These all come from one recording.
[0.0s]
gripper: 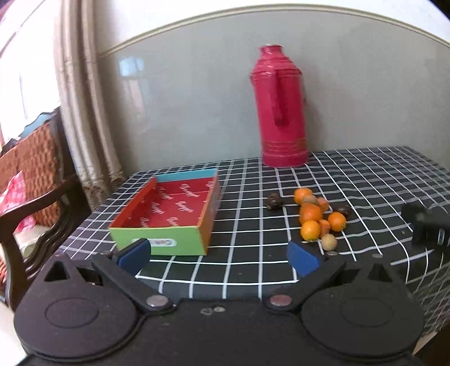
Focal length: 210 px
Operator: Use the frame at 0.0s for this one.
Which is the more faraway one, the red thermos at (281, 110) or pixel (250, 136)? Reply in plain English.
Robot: I'd go with pixel (250, 136).
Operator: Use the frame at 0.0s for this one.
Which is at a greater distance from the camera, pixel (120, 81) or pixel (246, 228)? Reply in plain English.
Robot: Pixel (120, 81) is further.
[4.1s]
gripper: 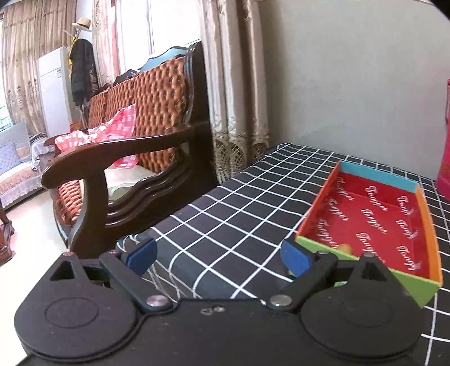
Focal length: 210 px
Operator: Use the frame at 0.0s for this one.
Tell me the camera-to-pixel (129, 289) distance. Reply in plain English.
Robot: I'd say 2.5 inches.
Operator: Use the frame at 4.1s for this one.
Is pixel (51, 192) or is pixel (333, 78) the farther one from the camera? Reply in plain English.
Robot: Pixel (51, 192), I'd say.
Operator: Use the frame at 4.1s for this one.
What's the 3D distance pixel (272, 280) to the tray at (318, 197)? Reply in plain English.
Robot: Straight line: 4.3 inches.
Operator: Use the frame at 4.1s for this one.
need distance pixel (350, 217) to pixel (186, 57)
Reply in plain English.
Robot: Close to 28.3 inches.
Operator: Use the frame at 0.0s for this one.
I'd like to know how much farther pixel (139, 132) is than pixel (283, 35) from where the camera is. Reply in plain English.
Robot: About 8.5 inches further away.
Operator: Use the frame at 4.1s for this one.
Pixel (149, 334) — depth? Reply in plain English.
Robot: Its depth is about 1.7 inches.
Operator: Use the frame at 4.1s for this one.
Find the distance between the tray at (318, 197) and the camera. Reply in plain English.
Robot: I'd say 9.0 inches.
